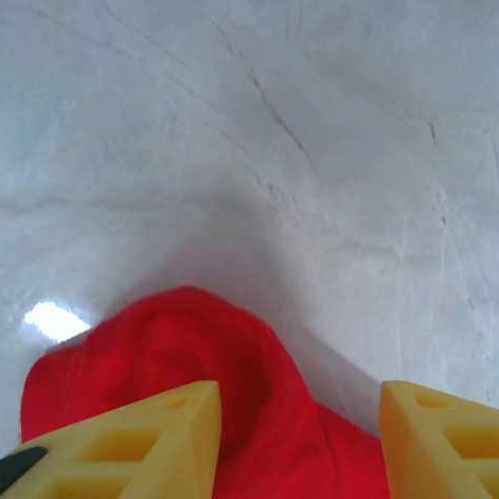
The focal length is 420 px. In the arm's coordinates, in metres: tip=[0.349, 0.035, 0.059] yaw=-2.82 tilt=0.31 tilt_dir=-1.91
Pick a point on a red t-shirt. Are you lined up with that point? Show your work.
Red t-shirt: at (193, 345)
Going straight down, the gripper lands at: (286, 364)
Offset right in the picture ≈ -0.025 m
Offset up in the picture ≈ 0.005 m
Picture right, in the arm's axes = (cos(yaw), sin(yaw)) = (cos(-2.82), sin(-2.82)) = (-0.949, -0.316)
Picture up, in the arm's axes = (-sin(yaw), cos(yaw)) = (0.316, -0.949)
Move = offset right · picture right + offset up · picture up = -0.025 · (-0.949, -0.316) + 0.005 · (0.316, -0.949) = (0.025, 0.003) m
Goal = tip + move = (0.349, 0.035) + (0.025, 0.003) = (0.374, 0.038) m
Distance to move = √(0.025² + 0.003²) = 0.025 m
Lined up (within 0.02 m)? 0.025 ≥ 0.02, so no
